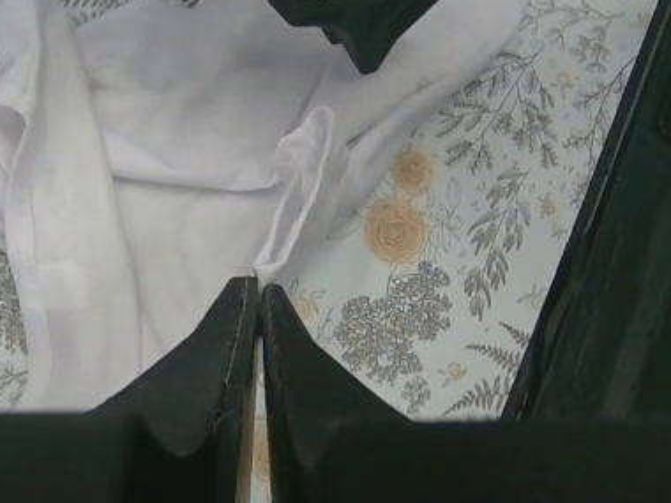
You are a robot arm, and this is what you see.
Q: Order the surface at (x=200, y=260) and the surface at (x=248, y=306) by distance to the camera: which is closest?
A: The surface at (x=248, y=306)
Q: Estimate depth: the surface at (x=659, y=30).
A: 52.8 cm
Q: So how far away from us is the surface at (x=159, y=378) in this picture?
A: 9.0 cm
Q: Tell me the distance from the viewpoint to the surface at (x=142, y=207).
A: 39.3 cm
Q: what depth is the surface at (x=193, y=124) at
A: 41.0 cm
